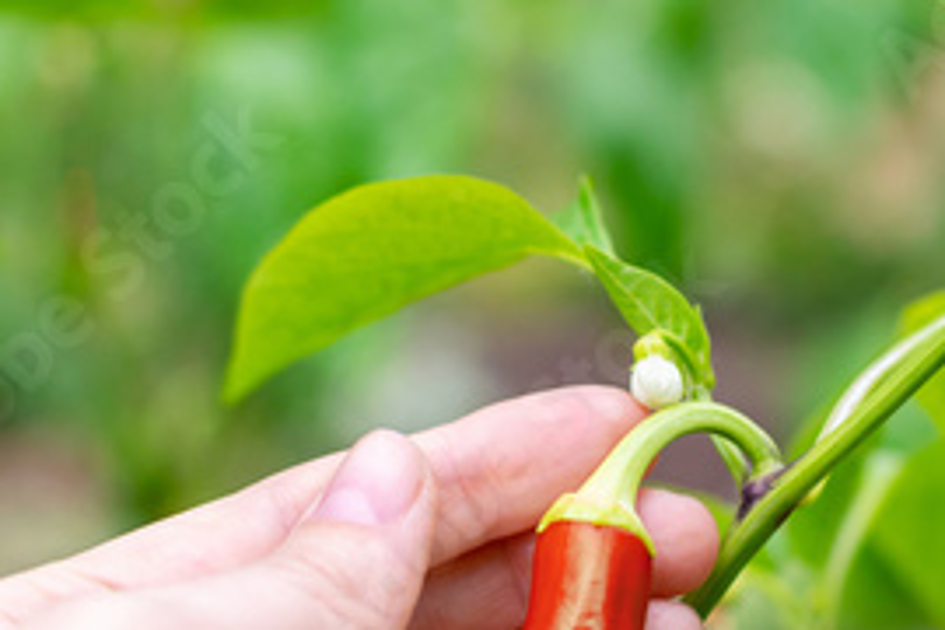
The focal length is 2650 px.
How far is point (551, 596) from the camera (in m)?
0.386
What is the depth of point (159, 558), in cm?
44.6
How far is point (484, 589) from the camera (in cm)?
46.3
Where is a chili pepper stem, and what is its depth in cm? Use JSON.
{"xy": [649, 449], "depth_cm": 39.3}
